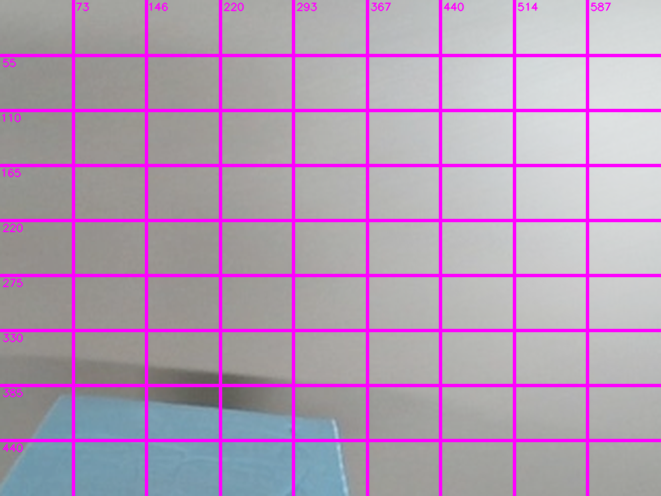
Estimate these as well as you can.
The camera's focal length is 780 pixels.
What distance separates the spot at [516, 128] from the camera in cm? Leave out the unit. 19.5
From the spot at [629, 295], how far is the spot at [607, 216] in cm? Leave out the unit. 2.2
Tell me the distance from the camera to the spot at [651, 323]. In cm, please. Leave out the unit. 21.0
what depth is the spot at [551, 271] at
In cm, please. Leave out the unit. 20.4
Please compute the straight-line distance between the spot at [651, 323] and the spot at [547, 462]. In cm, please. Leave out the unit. 4.5
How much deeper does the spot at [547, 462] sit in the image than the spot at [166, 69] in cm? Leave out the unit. 3.3
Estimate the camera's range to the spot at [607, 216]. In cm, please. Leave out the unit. 20.2
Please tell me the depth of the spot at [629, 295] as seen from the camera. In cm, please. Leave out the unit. 20.8
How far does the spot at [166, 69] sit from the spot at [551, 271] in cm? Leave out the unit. 10.7
